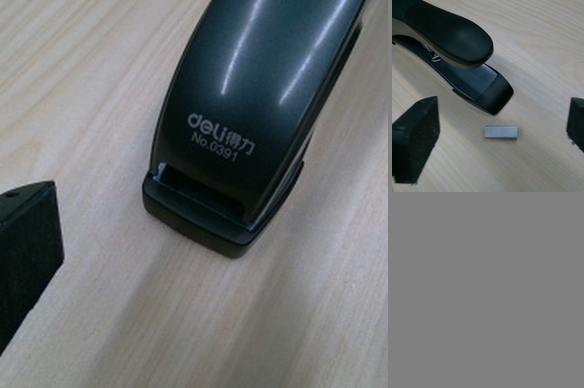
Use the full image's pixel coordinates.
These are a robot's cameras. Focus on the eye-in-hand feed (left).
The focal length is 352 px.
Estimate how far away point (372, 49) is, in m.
0.178
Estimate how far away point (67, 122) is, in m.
0.156
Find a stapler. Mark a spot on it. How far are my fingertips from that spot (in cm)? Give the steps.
Where the fingertips would meet: pixel (236, 200), depth ≈ 11.2 cm
Stapler: pixel (251, 106), depth ≈ 9.7 cm
Forward = object depth - fingertip depth = 9.7 - 11.2 = -1.5 cm
Right of the fingertips ≈ 0.3 cm
Down from the fingertips ≈ -2.6 cm
Total distance = √(forward² + right² + down²) = √((-1.5)² + 0.3² + (-2.6)²) = 3.0 cm
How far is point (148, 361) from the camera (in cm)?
12.1
